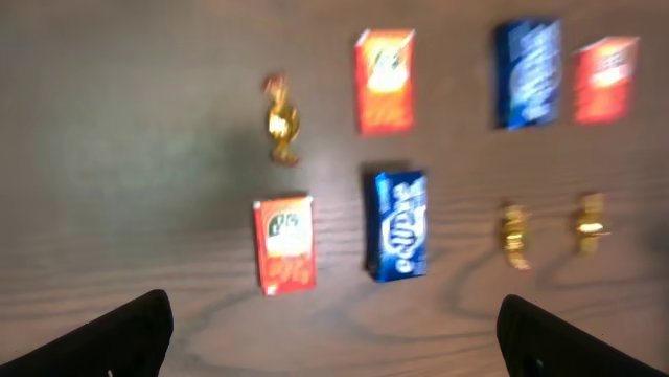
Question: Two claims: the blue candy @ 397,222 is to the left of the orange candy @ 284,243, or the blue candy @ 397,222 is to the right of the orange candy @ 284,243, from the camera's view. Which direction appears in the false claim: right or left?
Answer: left

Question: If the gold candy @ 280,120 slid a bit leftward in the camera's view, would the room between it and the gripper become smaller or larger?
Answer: larger

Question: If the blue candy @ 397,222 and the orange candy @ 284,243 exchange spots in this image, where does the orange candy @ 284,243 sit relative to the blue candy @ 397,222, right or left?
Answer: right

